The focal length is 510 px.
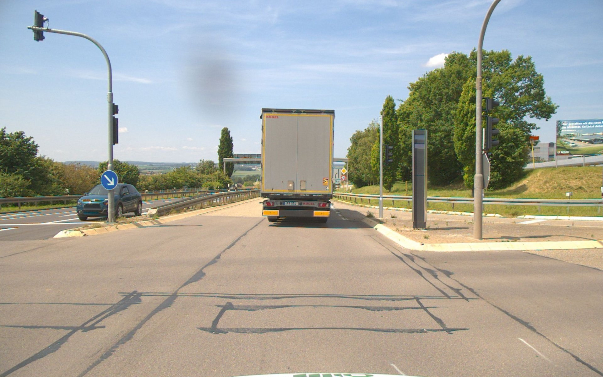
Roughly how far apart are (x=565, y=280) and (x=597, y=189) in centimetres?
2886

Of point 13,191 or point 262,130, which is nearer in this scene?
point 262,130

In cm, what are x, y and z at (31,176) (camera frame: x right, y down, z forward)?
(-2060, -63, 3803)

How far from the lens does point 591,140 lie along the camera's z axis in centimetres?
4448

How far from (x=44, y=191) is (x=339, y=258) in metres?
35.0

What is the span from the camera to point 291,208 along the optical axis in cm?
1848

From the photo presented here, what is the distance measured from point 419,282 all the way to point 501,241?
18.1 feet

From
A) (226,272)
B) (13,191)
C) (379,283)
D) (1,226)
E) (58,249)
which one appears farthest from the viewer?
(13,191)

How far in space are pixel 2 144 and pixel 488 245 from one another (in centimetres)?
3755

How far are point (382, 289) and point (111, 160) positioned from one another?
7928 cm

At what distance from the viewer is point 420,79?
57.2 meters

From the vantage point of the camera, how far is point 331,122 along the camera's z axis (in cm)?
1952

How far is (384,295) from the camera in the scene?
23.1ft

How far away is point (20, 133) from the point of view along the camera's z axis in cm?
3880

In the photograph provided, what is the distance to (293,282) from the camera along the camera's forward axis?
792 cm

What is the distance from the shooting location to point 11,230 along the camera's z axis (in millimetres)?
17518

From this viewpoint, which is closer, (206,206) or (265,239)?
(265,239)

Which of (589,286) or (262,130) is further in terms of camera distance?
(262,130)

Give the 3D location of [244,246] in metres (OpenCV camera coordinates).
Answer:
(-1.48, 1.41, 12.18)

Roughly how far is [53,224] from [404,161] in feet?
148

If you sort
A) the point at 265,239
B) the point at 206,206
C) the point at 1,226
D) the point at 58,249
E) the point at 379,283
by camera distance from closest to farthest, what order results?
the point at 379,283 < the point at 58,249 < the point at 265,239 < the point at 1,226 < the point at 206,206

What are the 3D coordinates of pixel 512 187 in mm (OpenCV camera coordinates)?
(15356, 135, 37769)

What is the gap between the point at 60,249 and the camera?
37.7 ft
